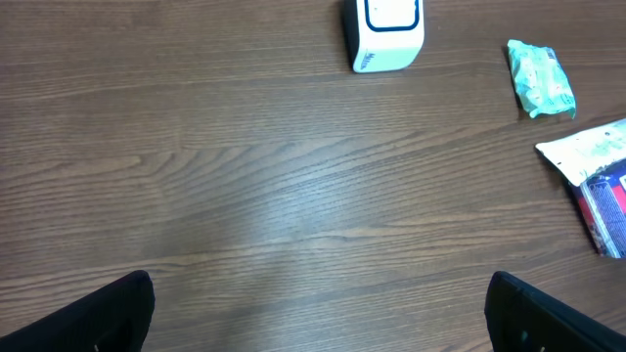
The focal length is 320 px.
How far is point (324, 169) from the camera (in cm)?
41.3
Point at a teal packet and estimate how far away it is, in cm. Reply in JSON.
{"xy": [540, 78], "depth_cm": 46.7}
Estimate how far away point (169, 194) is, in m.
0.37
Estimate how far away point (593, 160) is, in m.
0.46
